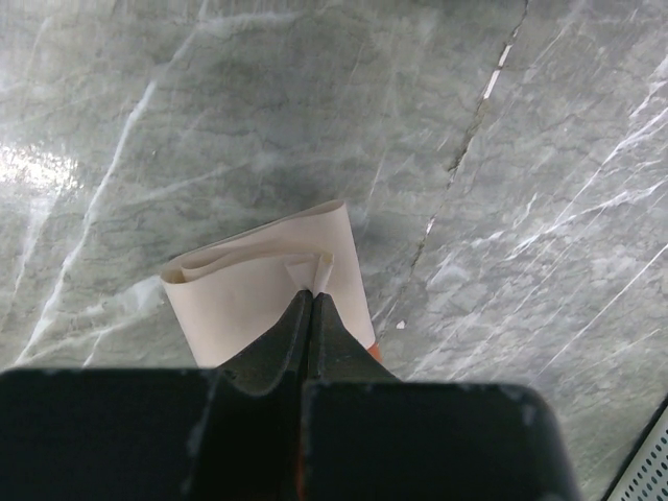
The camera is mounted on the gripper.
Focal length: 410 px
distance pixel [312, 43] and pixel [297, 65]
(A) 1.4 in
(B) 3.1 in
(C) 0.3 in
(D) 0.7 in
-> (C)
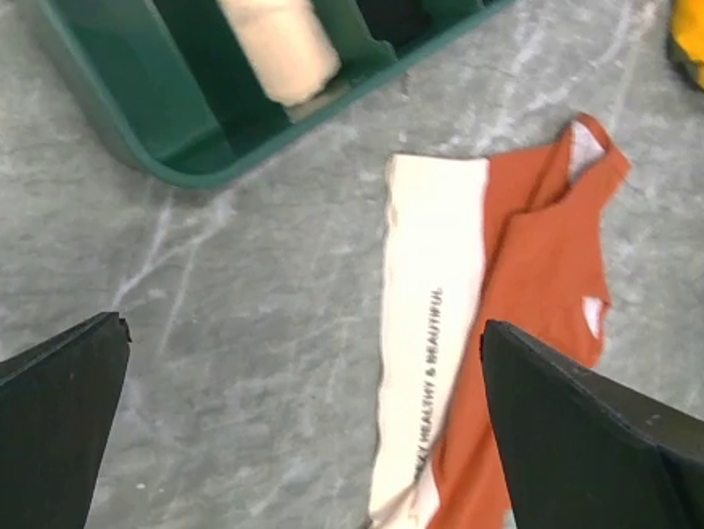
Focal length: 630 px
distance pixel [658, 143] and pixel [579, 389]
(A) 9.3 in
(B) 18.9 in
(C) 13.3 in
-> (B)
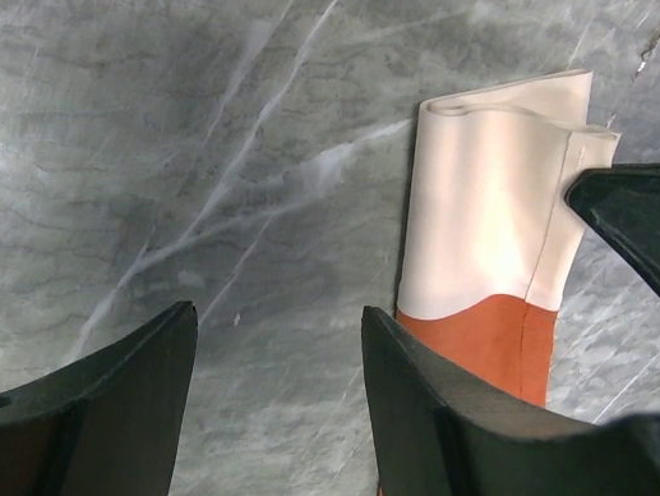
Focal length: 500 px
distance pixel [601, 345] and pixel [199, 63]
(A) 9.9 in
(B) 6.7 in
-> (A)
